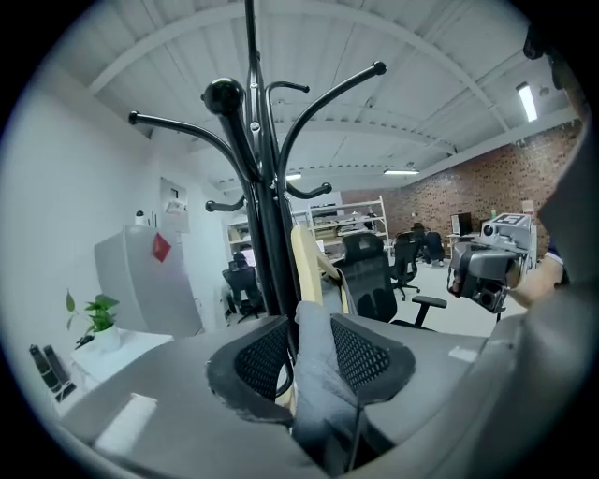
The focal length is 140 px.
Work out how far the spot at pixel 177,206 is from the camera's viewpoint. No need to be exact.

~4 ft

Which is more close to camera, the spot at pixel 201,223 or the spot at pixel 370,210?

The spot at pixel 201,223

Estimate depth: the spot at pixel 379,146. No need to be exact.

~8 ft

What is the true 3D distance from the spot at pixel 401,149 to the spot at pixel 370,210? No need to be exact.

~6 ft

